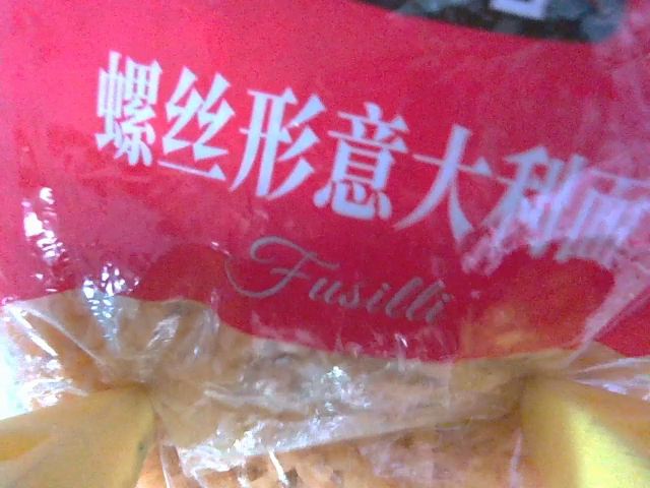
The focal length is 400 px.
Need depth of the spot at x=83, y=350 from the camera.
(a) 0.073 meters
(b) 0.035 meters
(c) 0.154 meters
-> a
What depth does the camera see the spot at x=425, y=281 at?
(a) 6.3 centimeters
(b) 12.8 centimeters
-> a
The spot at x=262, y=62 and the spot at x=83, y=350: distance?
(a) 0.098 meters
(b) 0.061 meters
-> b
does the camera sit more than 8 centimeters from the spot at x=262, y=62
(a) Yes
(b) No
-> b
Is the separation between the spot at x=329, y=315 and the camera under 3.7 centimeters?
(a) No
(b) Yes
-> a
